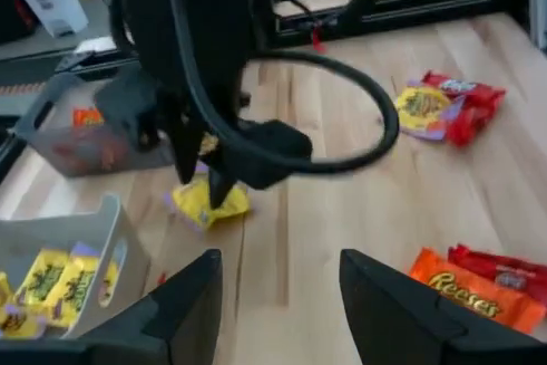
Input: Is the yellow packet near (51, 260) right of the gripper or left of it?
Output: left
Input: Is the orange packet near (505, 305) right of the gripper or left of it?
Output: right
Input: How far forward, along the gripper's axis, is the orange packet near (505, 305) from the tips of the jaws? Use cm.
Output: 10.8
Input: From the hand camera, give the orange packet near (505, 305)'s vertical offset from the gripper centerline. Use cm. Count down as positive.
Output: 9.4
Input: I need the approach-axis distance from the fingertips to the yellow packet near (51, 260). Use cm.
Output: 21.2
